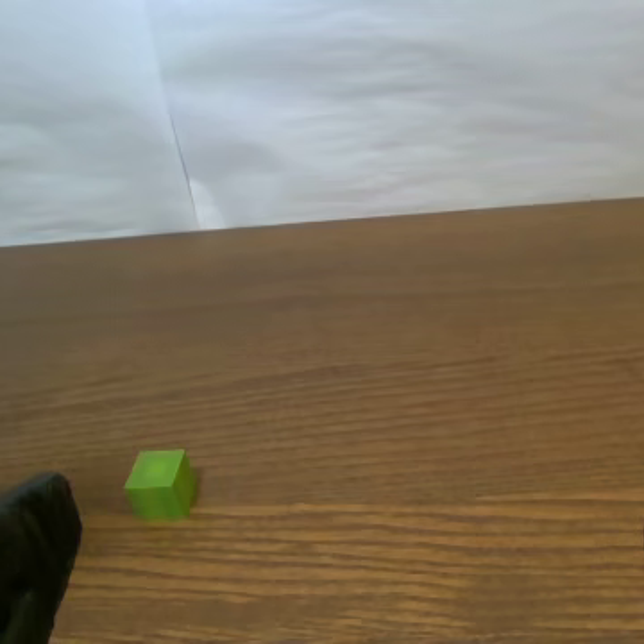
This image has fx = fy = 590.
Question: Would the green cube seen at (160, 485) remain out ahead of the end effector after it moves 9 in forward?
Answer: Nope

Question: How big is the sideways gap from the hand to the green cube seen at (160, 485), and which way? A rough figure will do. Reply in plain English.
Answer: Roughly 4 in to the left.

